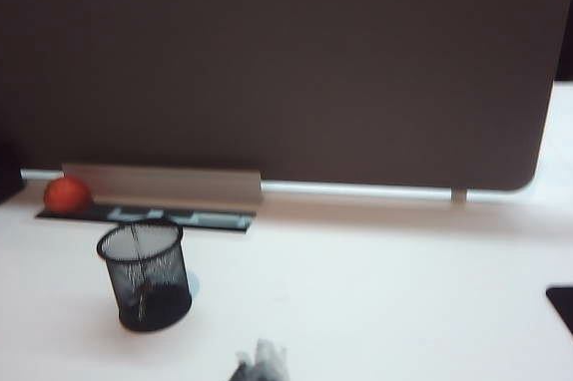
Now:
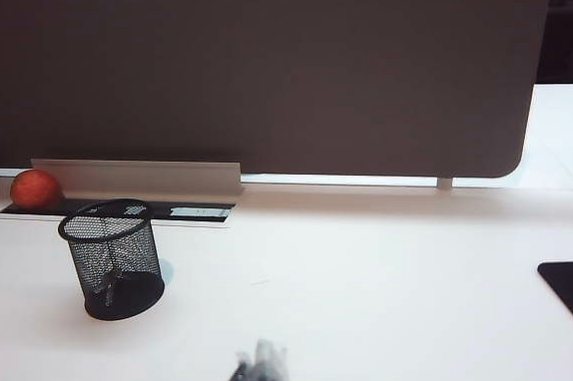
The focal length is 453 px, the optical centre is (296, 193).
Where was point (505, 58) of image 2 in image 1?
[523, 80]
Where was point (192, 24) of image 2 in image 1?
[216, 41]
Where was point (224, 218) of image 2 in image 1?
[245, 229]
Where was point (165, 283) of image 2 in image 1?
[192, 297]
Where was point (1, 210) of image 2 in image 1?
[35, 216]
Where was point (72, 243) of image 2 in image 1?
[110, 263]
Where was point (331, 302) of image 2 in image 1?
[348, 320]
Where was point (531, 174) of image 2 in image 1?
[545, 187]
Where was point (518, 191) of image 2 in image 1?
[532, 207]
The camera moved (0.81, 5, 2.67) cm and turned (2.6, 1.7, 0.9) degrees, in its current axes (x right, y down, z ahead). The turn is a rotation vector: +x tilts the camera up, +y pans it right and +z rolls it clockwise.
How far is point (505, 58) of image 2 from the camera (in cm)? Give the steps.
Same point in image 1: (523, 80)
Lens distortion: small
Corrected for the turn = (523, 80) rotated by (-2.6, -1.7, -0.9) degrees = (503, 100)
Shift in y = 100 - 58 = 42 px
Pixels from centre = 100 - 193 = -93 px
Depth = (focal length * move down - pixels from centre * move ahead) / shift = (453 * 5 - (-93) * 2.67) / 42 = (2265 - (-248.31)) / 42 = 2513.31 / 42 = 59.8 cm
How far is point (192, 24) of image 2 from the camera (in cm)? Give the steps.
Same point in image 1: (216, 41)
Lens distortion: small
Corrected for the turn = (216, 41) rotated by (-2.6, -1.7, -0.9) degrees = (201, 64)
Shift in y = 64 - 24 = 40 px
Pixels from centre = 64 - 193 = -129 px
Depth = (focal length * move down - pixels from centre * move ahead) / shift = (453 * 5 - (-129) * 2.67) / 40 = (2265 - (-344.43)) / 40 = 2609.43 / 40 = 65.2 cm
